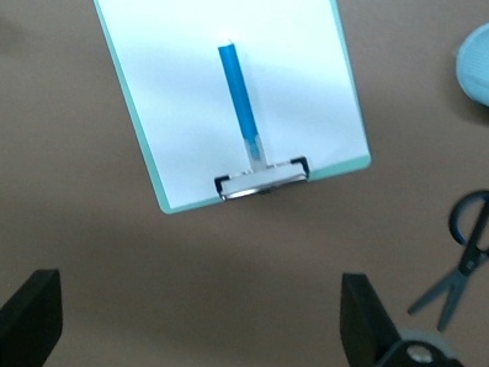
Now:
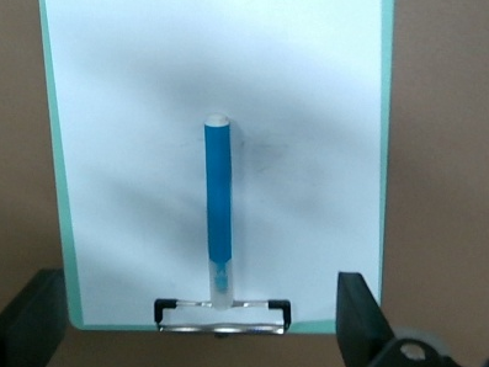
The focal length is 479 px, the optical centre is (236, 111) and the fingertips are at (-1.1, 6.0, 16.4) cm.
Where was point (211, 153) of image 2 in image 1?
[226, 65]
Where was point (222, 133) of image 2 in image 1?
[230, 50]
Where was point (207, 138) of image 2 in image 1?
[221, 56]
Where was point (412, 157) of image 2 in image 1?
[360, 35]
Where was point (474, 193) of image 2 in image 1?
[410, 50]
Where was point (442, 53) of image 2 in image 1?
out of view
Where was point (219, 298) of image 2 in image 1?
[257, 165]
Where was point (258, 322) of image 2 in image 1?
[287, 177]
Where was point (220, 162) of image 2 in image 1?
[234, 70]
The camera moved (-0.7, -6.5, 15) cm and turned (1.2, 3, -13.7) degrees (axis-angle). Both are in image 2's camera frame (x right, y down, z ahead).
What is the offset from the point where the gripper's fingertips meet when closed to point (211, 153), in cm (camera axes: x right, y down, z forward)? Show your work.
Same point in image 1: (226, 65)
Lens distortion: small
Without the rotation = (226, 65) rotated by (-1.2, -3, 13.7) degrees = (211, 71)
Shift in y = 71 - 153 = -82 px
Pixels from centre = 71 - 111 = -40 px
Depth = (focal length * move down - pixels from centre * move ahead) / shift = (479 * (-6.5) - (-40) * 15) / (-82) = (-3113.5 - (-600)) / (-82) = -2513.5 / (-82) = 30.7 cm
Right of the camera = (x - centre x) * depth / focal length = (211 - 236) * 30.7 / 479 = -1.6 cm
Down from the camera = (y - centre y) * depth / focal length = (153 - 111) * 30.7 / 479 = 2.7 cm
From the fingertips = (right, down, depth) - fingertips = (-1.6, 2.7, 30.7) - (-1.1, 6.0, 16.4) = (-0.5, -3.3, 14.3) cm
Would closing now pinch that exact spot? no
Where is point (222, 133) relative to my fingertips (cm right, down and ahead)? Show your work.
Same point in image 1: (230, 50)
Lens distortion: small
Without the rotation = (230, 50) rotated by (-1.2, -3, 13.7) degrees = (219, 57)
Shift in y = 57 - 133 = -76 px
Pixels from centre = 57 - 111 = -54 px
Depth = (focal length * move down - pixels from centre * move ahead) / shift = (479 * (-6.5) - (-54) * 15) / (-76) = (-3113.5 - (-810)) / (-76) = -2303.5 / (-76) = 30.3 cm
Right of the camera = (x - centre x) * depth / focal length = (222 - 236) * 30.3 / 479 = -0.9 cm
Down from the camera = (y - centre y) * depth / focal length = (133 - 111) * 30.3 / 479 = 1.4 cm
From the fingertips = (right, down, depth) - fingertips = (-0.9, 1.4, 30.3) - (-1.1, 6.0, 16.4) = (0.2, -4.6, 13.9) cm
Would closing now pinch that exact spot? no
